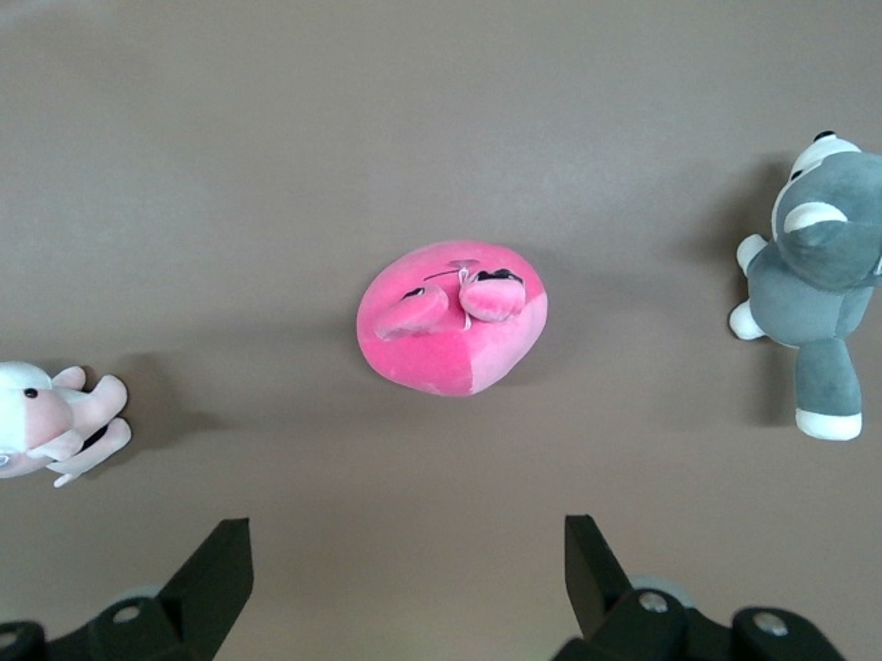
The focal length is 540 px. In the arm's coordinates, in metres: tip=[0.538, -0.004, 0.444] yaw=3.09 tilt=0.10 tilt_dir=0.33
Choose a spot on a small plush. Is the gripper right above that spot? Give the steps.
Small plush: pixel (451, 316)
Spot straight below the gripper: (460, 348)
Gap right in the image: about -0.007 m
Gap up in the image: about 0.030 m
Image right, in the arm's axes = (cos(yaw), sin(yaw)) = (cos(3.09), sin(3.09)) = (-0.999, 0.052)
Image up, in the arm's axes = (-sin(yaw), cos(yaw)) = (-0.052, -0.999)
Move = gap right * image right + gap up * image up = -0.007 * (-0.999, 0.052) + 0.030 * (-0.052, -0.999) = (0.005, -0.030) m
New position = tip + move = (0.538, -0.004) + (0.005, -0.030) = (0.543, -0.034) m
Length of the move = sqrt(0.005^2 + (-0.030)^2) = 0.030 m
Lined up (within 0.02 m)? 0.030 >= 0.02, so no
